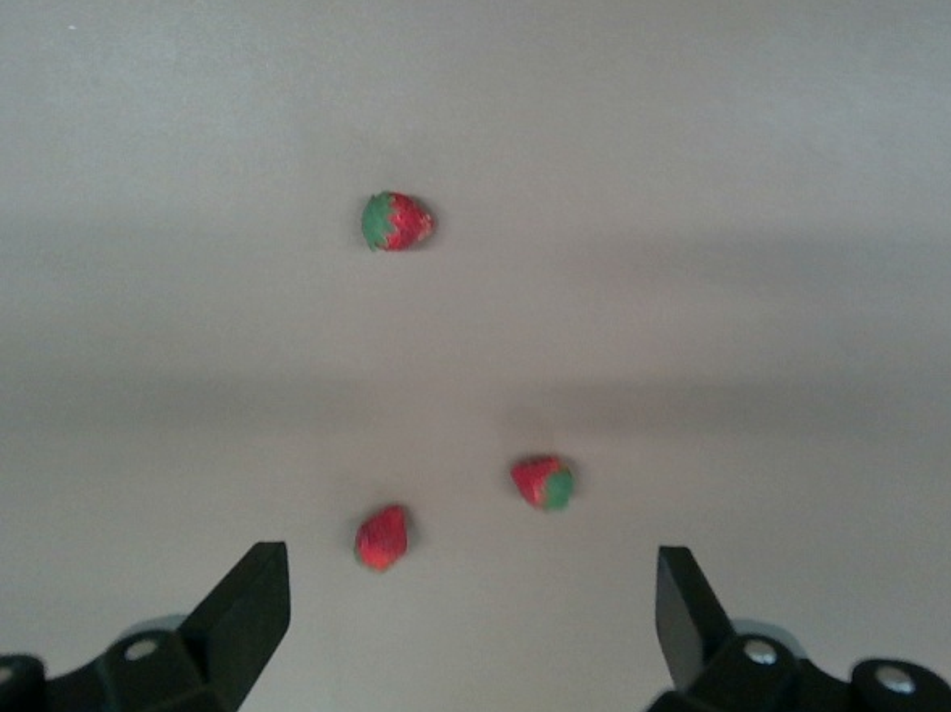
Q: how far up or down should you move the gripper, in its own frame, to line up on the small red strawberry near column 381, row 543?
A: 89 mm down.
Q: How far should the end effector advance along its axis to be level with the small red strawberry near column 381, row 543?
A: 197 mm.
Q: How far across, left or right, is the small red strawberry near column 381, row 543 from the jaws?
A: 70 mm to the left.
